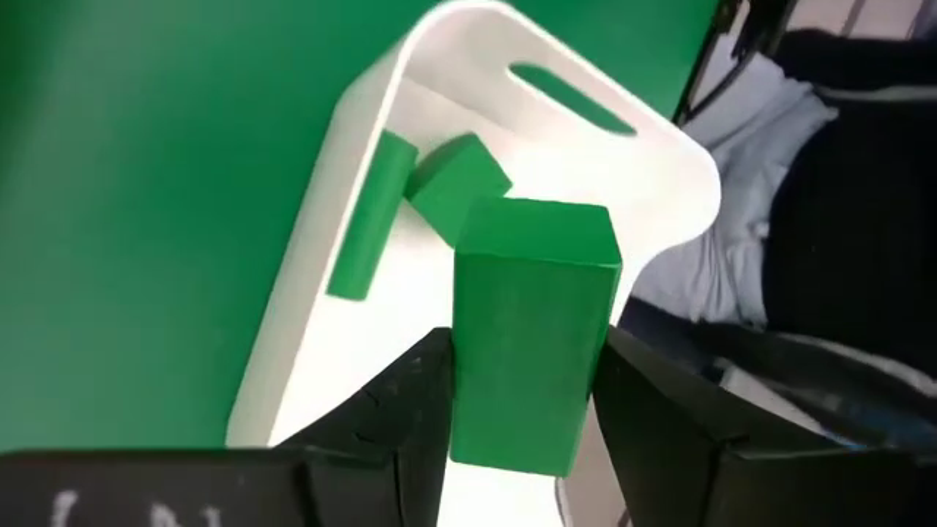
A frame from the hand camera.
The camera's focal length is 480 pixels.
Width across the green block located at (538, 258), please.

Maybe 2.8 cm.

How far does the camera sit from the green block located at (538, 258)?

It's 8.3 cm away.

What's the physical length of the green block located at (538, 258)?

around 6.1 cm

